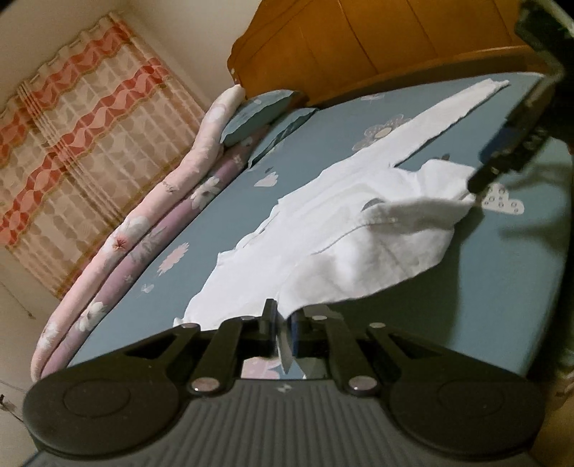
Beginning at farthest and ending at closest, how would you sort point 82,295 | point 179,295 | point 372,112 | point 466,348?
point 82,295
point 372,112
point 179,295
point 466,348

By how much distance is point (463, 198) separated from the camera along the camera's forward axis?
0.255 metres

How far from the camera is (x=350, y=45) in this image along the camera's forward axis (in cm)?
74.9

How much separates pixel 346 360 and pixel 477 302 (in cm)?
20.5

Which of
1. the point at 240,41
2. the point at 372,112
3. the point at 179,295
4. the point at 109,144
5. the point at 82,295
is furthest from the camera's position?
the point at 109,144

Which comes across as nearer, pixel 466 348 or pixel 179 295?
pixel 466 348

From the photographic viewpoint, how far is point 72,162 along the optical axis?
177.9 centimetres

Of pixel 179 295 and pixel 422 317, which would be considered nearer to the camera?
pixel 422 317

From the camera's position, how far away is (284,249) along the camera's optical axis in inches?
18.22

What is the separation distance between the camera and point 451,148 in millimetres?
370

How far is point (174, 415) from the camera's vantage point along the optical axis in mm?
47

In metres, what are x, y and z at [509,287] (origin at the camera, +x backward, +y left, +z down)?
(-0.181, -0.211, 0.041)

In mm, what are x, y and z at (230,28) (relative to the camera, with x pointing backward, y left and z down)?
(-1283, 346, -1377)

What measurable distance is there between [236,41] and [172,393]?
5.854ft

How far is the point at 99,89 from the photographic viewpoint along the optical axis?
174.6 centimetres

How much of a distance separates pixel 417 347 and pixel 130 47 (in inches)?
117.62

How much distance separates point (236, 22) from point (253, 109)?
79.3 centimetres

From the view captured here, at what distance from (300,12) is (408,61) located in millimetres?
513

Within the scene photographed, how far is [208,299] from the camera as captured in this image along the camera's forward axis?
1.635 feet

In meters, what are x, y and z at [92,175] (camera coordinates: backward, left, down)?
(-1.916, 1.734, -0.613)

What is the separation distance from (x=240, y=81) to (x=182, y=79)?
1.084 meters

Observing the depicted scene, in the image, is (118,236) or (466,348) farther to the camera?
(118,236)

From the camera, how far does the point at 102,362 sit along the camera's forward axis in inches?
2.38
